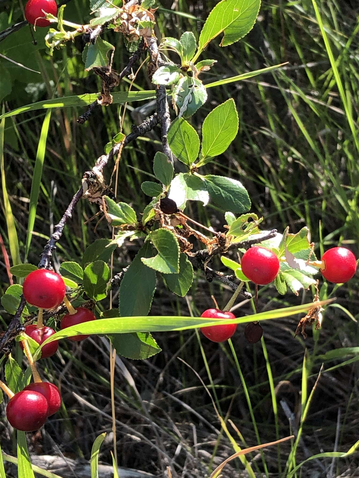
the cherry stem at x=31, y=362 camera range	221 mm.
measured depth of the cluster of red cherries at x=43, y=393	226 mm.
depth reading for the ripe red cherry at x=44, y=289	212 mm.
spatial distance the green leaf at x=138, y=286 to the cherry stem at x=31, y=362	43 mm.
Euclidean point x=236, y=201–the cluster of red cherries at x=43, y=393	93 mm.
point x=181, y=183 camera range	233 mm.
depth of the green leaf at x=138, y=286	231 mm.
